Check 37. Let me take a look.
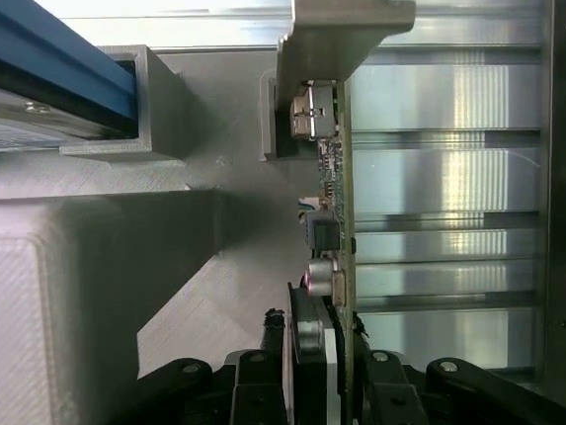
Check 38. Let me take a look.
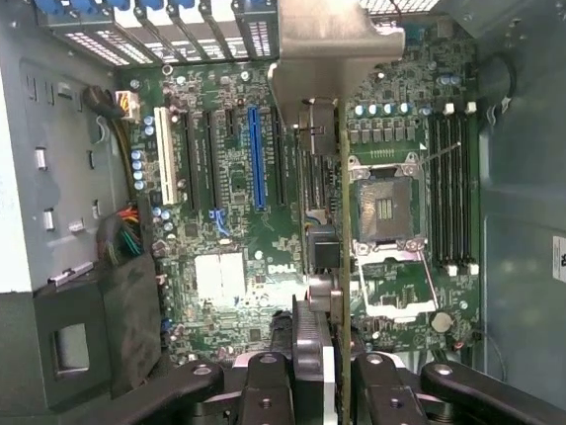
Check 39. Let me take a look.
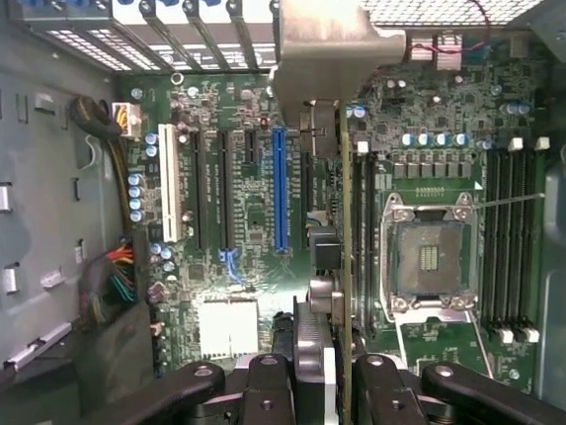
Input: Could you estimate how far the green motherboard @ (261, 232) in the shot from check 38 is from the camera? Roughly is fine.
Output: Around 37 cm
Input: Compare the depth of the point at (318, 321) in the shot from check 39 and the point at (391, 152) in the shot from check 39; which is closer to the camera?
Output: The point at (318, 321) in the shot from check 39
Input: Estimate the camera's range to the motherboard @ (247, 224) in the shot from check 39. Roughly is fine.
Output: Around 30 cm
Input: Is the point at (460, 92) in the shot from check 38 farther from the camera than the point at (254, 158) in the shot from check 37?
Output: Yep
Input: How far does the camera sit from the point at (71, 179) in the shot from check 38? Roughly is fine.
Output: Around 28 cm
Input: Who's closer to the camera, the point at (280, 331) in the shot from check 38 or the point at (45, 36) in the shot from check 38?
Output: The point at (280, 331) in the shot from check 38
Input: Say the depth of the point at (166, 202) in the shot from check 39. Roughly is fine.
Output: Around 29 cm
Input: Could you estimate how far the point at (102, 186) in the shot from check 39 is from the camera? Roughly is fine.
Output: Around 27 cm
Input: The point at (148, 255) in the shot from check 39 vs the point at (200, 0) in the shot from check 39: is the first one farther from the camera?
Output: Yep
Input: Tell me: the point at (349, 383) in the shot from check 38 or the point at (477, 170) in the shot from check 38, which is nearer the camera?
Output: The point at (349, 383) in the shot from check 38
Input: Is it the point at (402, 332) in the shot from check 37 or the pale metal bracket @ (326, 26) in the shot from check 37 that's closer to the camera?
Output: The pale metal bracket @ (326, 26) in the shot from check 37
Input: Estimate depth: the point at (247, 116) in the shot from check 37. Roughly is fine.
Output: Around 18 cm
